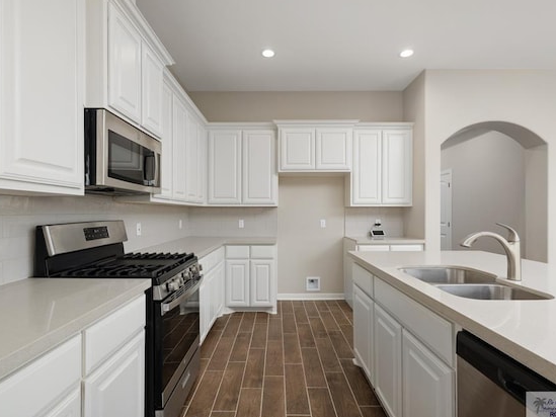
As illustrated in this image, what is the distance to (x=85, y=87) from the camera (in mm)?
1493

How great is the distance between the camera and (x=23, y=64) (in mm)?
1090

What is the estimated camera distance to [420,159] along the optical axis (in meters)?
3.85

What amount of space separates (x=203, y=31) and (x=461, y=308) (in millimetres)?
3165

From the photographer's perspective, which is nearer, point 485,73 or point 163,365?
point 163,365

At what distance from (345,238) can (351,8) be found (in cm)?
276

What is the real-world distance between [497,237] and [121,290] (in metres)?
1.77

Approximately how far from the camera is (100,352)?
1086mm

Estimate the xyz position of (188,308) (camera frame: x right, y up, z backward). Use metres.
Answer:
(-0.60, -0.67, -2.01)

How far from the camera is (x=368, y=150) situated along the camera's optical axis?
13.3 ft

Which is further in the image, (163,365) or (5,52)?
(163,365)

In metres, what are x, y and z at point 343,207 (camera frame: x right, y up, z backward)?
(0.97, 0.01, -4.42)

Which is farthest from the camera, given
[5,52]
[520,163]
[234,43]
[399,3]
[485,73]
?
[520,163]

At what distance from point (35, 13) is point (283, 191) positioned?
3471mm

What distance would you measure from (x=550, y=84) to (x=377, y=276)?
3908mm

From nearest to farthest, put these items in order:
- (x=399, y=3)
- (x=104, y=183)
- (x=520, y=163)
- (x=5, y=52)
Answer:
(x=5, y=52)
(x=104, y=183)
(x=399, y=3)
(x=520, y=163)

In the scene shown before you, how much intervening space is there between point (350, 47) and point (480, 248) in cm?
416

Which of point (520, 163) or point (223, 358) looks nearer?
point (223, 358)

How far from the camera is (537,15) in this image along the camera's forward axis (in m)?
2.78

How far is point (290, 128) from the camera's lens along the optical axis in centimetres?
397

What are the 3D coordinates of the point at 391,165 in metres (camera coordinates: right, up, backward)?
(1.54, 0.59, -4.07)

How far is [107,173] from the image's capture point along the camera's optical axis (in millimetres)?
1542

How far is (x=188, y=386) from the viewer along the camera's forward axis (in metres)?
2.01
